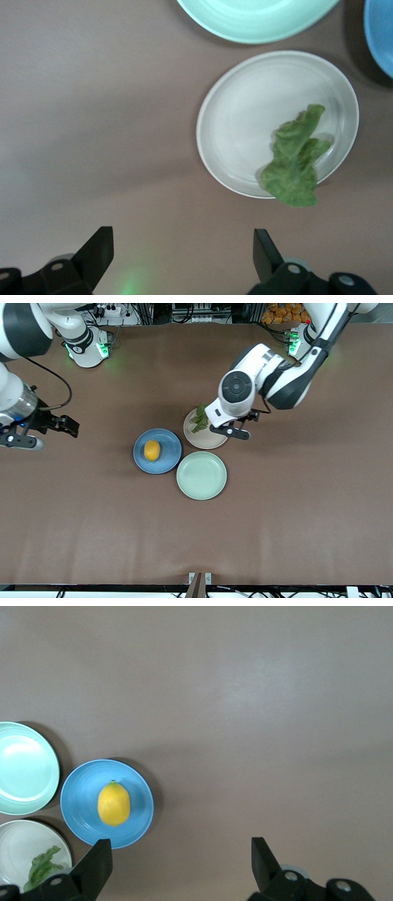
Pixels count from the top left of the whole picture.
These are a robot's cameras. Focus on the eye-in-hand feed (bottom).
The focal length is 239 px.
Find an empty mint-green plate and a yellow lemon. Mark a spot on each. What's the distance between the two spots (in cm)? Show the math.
Empty mint-green plate: at (25, 767), depth ≈ 50.6 cm
Yellow lemon: at (114, 804), depth ≈ 45.4 cm
Gap in the image plane ≈ 22.1 cm
Depth gap = 50.6 − 45.4 = 5.2 cm
Straight-line distance = √(gap in the image plane² + depth gap²) = √(22.1² + 5.2²) = 22.7 cm
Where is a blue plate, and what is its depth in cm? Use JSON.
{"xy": [77, 803], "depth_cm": 50.3}
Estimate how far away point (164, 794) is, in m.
0.52
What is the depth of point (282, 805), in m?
0.51
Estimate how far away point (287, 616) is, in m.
0.46
